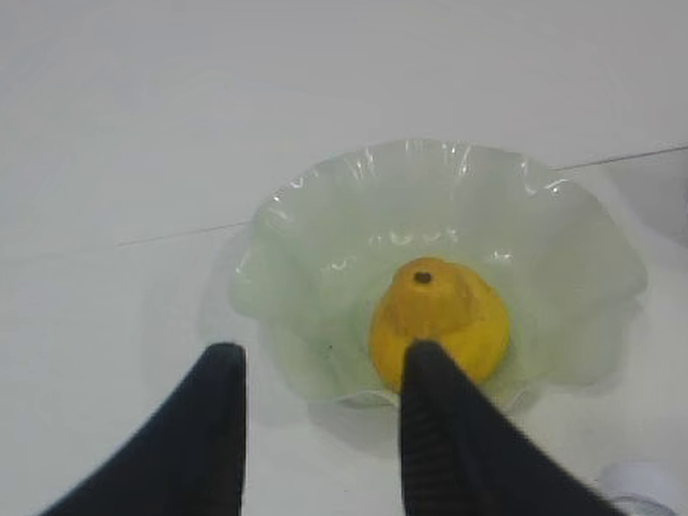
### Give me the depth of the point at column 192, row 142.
602 millimetres.

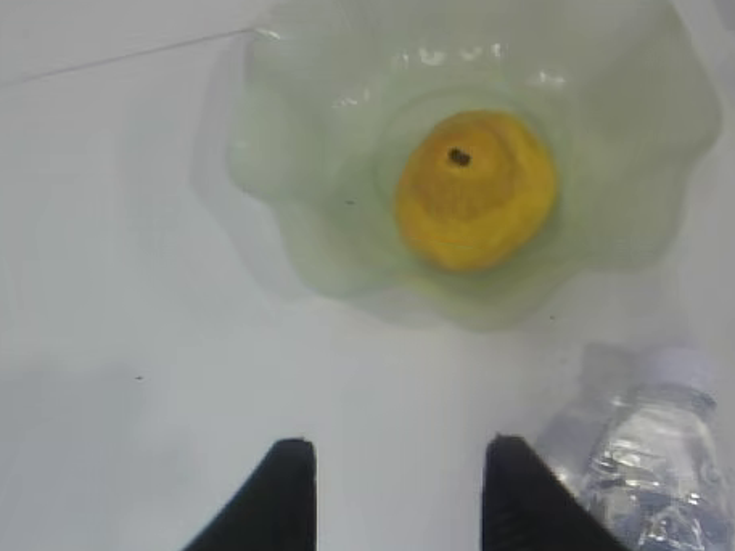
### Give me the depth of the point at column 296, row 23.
388 millimetres.

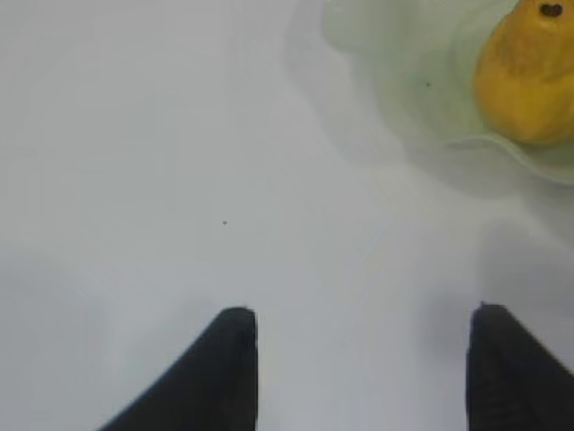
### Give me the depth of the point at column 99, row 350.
335 millimetres.

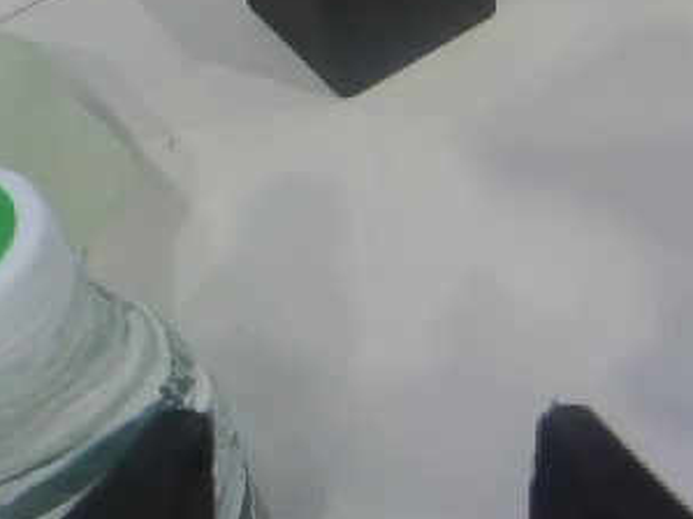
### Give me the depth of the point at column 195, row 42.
455 millimetres.

